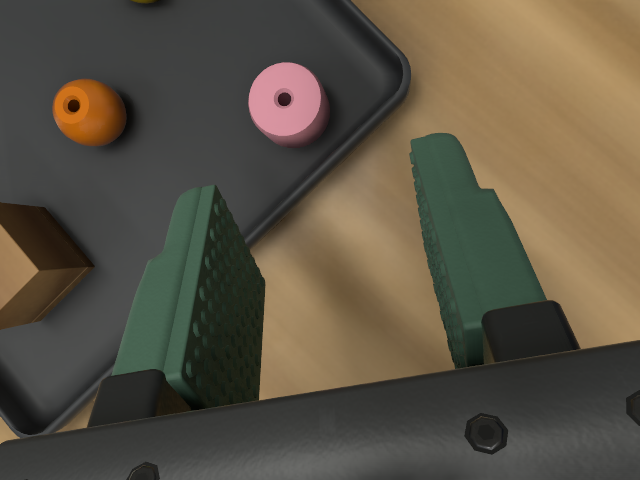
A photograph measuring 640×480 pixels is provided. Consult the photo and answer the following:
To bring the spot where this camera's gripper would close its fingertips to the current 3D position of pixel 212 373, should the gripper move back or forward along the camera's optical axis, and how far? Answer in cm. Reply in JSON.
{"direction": "back", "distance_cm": 3.4}

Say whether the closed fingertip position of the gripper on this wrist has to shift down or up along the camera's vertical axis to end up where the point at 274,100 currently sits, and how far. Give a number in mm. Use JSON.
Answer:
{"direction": "up", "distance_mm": 46}

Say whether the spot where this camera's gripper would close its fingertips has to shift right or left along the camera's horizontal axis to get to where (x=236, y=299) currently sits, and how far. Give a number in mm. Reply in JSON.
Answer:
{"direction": "left", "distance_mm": 22}

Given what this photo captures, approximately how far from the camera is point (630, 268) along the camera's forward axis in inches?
7.69

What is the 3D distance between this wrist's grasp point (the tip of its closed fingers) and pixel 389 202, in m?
0.082

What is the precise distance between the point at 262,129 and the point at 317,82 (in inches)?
1.04

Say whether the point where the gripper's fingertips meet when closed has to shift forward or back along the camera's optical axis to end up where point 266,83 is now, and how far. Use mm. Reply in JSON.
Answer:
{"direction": "forward", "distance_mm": 57}

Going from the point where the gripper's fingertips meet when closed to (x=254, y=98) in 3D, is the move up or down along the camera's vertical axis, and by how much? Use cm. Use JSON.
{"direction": "up", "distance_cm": 4.7}

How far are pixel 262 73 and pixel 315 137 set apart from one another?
3.1 centimetres

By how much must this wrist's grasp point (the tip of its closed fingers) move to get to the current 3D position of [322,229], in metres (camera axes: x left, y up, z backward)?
(0.001, -0.001, -0.081)

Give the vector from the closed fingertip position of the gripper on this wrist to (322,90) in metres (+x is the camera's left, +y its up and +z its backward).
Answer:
(0.001, 0.050, -0.057)

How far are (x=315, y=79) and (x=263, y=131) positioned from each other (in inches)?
1.06

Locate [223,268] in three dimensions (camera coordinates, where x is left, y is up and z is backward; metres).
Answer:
(0.021, -0.006, -0.113)

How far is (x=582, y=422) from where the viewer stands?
0.057 meters

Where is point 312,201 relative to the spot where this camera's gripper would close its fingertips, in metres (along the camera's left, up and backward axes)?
(0.005, 0.011, -0.082)

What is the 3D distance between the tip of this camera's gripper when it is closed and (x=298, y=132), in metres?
0.066

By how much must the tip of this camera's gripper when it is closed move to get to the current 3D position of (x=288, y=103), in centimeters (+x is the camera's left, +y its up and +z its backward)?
(1.5, 4.8, -7.0)

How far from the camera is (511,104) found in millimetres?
202

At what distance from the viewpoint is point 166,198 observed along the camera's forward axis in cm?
21.9

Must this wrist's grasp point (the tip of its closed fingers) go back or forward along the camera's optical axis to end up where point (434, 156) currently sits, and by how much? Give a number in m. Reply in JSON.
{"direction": "back", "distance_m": 0.024}
